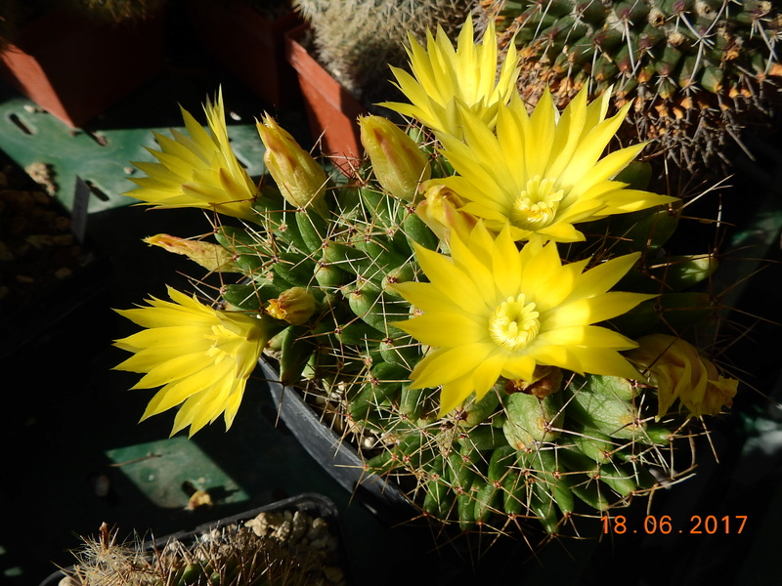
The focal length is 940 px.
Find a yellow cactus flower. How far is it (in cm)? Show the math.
Location: (512, 314)
Edge pixels: (395, 324), (649, 297)
Apparent size = √((649 - 395)² + (324 - 297)²) = 255 px
Real size ≈ 5.4 cm
Depth = focal length × real size / apparent size = 940 × 5.4 / 255 = 19.9 cm
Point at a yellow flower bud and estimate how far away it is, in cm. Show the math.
Location: (682, 375)
Edge pixels: (638, 346), (728, 406)
Apparent size = √((728 - 638)² + (406 - 346)²) = 108 px
Real size ≈ 2.5 cm
Depth = focal length × real size / apparent size = 940 × 2.5 / 108 = 21.8 cm
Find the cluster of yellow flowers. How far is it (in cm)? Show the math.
Location: (474, 226)
Edge pixels: (127, 313), (670, 201)
Apparent size = √((670 - 127)² + (313 - 201)²) = 554 px
Real size ≈ 12.6 cm
Depth = focal length × real size / apparent size = 940 × 12.6 / 554 = 21.4 cm
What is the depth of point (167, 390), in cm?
22.7
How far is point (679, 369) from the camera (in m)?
0.21
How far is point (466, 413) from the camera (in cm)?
22.4
